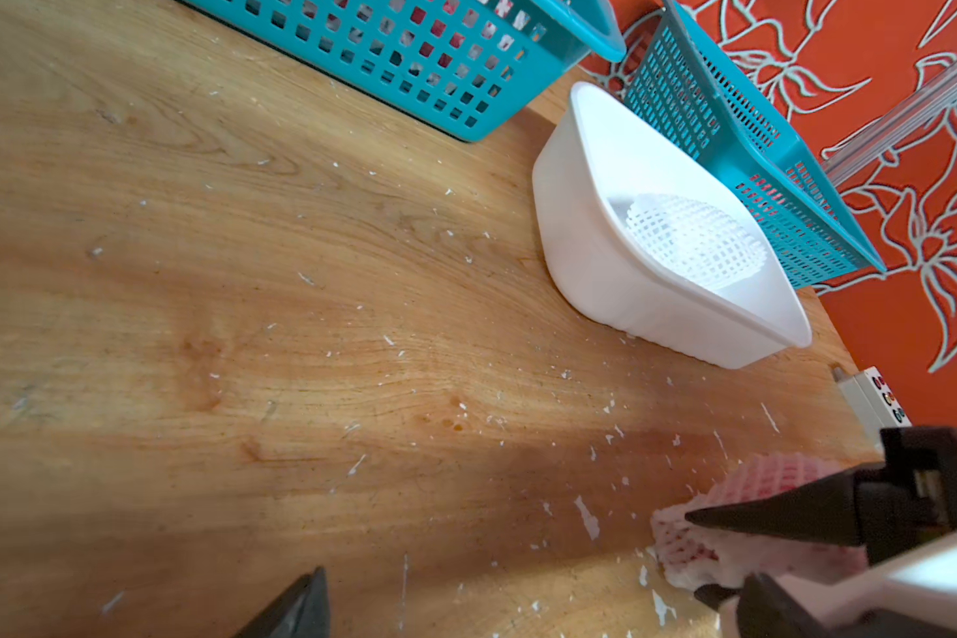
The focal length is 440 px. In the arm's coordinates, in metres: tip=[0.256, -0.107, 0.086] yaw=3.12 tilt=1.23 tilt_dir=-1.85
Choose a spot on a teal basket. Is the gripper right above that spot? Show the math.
Teal basket: pixel (453, 42)
Going straight down, the gripper lands at: (405, 636)
Error right in the picture ≈ -0.048 m (as if seen from straight overhead; perspective puts the point's pixel right of the landing spot)
Error up in the picture ≈ 0.239 m
Picture right, in the arm's axes = (cos(yaw), sin(yaw)) = (cos(3.12), sin(3.12)) = (-1.000, 0.022)
Picture up, in the arm's axes = (-sin(yaw), cos(yaw)) = (-0.022, -1.000)
Move = error right × picture right + error up × picture up = -0.048 × (-1.000, 0.022) + 0.239 × (-0.022, -1.000) = (0.043, -0.240) m
New position = tip + move = (0.256, -0.107) + (0.043, -0.240) = (0.299, -0.347) m
Length of the move = √(0.043² + (-0.240)²) = 0.244 m
Lined up (within 0.02 m)? 0.244 ≥ 0.02, so no
